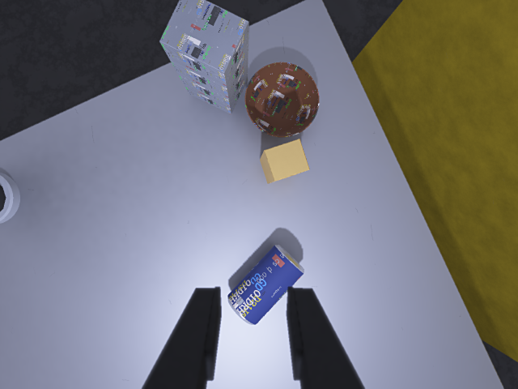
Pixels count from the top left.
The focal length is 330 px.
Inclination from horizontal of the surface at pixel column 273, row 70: 74 deg
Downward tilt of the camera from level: 88 deg
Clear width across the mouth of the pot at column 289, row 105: 11.6 cm
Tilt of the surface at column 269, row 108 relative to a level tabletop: 0 deg
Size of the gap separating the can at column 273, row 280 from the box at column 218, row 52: 23.4 cm
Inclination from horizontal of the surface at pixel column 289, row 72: 72 deg
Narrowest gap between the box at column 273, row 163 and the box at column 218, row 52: 9.3 cm
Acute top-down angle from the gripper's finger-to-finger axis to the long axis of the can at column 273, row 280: 47 deg
